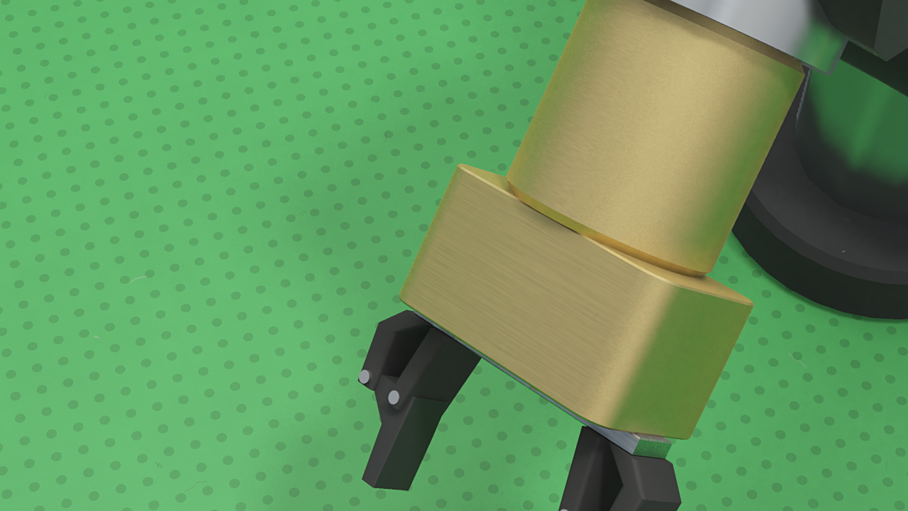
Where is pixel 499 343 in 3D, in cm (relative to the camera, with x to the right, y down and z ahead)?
(1.4, 2.7, 54.6)

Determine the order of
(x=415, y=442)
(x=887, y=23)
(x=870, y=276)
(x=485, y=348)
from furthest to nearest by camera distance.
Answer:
(x=870, y=276) > (x=415, y=442) > (x=485, y=348) > (x=887, y=23)

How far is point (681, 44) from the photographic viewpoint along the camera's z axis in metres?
0.521

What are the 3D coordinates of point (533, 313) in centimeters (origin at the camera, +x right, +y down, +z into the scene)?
(2.4, 1.7, 54.0)

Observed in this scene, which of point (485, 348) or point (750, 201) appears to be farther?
point (750, 201)

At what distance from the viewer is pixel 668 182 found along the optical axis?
1.729ft

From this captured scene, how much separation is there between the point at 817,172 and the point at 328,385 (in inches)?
9.07

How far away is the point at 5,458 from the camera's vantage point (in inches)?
29.53

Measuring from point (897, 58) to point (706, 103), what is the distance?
0.191 meters

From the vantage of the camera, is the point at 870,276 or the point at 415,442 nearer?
the point at 415,442

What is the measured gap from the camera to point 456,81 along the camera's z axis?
0.869 m

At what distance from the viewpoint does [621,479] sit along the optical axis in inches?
21.81

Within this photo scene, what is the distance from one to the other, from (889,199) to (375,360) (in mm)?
277

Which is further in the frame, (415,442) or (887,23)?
(415,442)

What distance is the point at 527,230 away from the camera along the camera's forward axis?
1.792ft

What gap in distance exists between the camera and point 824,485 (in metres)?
0.749

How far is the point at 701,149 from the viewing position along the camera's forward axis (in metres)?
0.527

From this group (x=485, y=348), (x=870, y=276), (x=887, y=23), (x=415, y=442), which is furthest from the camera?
(x=870, y=276)

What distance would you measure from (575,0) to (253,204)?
0.649 ft

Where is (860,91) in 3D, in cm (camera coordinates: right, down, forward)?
(16.4, -6.6, 73.3)

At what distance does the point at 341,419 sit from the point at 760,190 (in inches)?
8.16

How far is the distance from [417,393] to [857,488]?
0.244 m

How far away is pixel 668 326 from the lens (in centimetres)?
52.4
